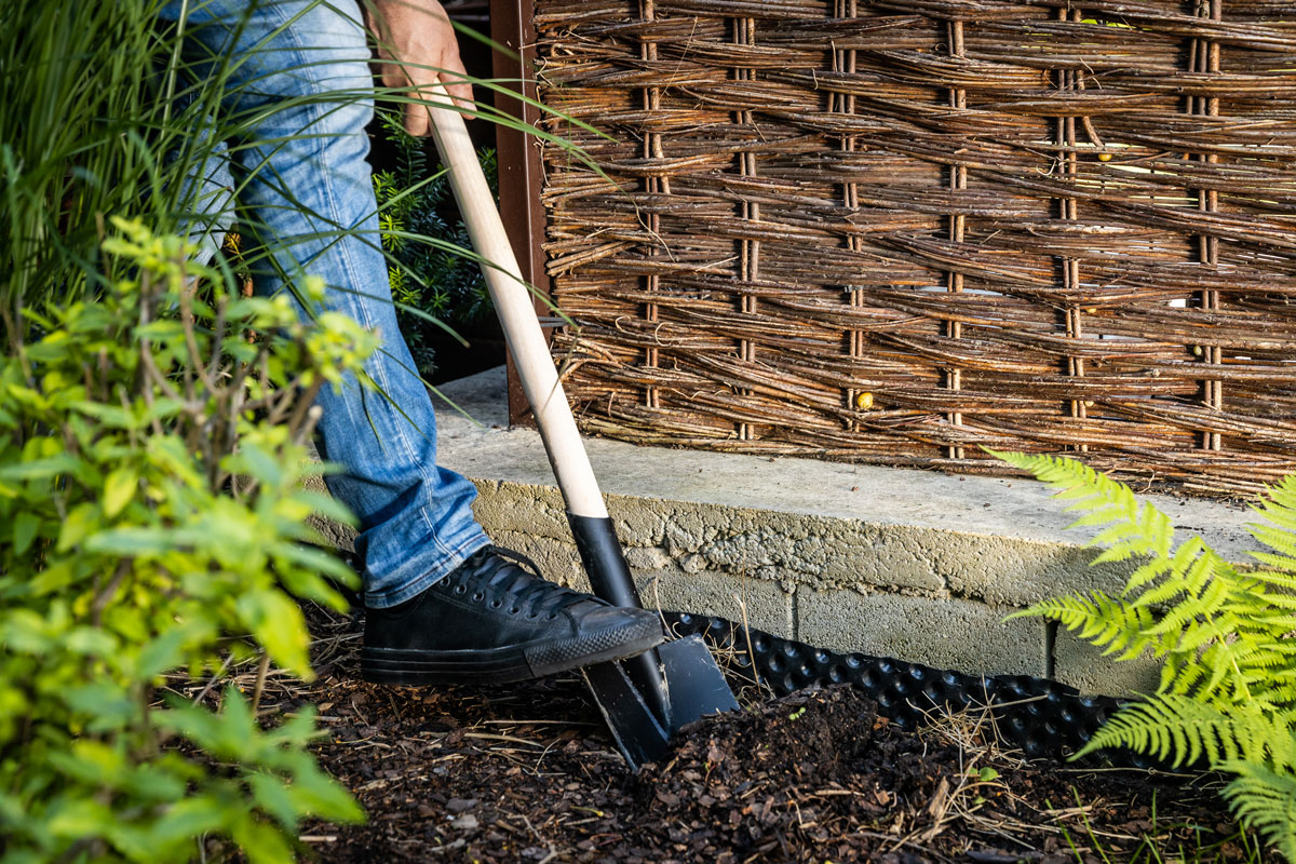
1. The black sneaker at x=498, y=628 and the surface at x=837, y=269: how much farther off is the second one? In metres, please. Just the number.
0.26
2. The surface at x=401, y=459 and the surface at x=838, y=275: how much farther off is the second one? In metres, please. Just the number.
0.24
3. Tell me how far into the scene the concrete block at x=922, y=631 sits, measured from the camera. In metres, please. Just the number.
1.60
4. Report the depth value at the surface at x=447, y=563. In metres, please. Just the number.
1.52
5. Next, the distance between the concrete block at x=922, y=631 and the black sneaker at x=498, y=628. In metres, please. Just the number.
0.46
